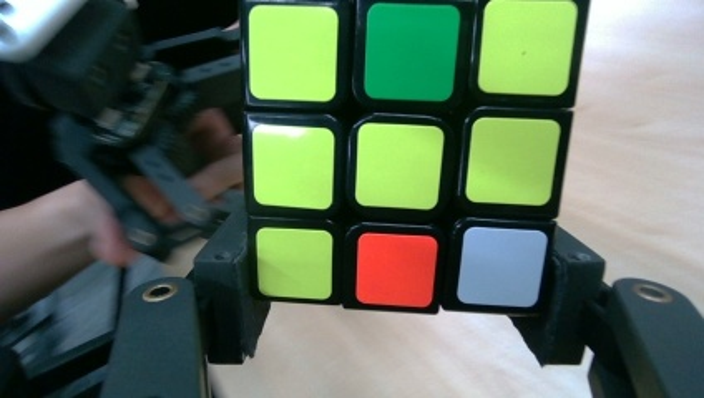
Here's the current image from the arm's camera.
Q1. Note to self: check how much farther the point at (x=266, y=365) is from the camera than the point at (x=221, y=354). [centimeters] Just the number.
A1. 15.9

Q2. Let me know the depth of the cube located at (x=410, y=150). [centimeters] Just the number.
A2. 6.5

Q3. depth from camera for the point at (x=404, y=48)
[centimeters] Just the number.
A3. 6.0

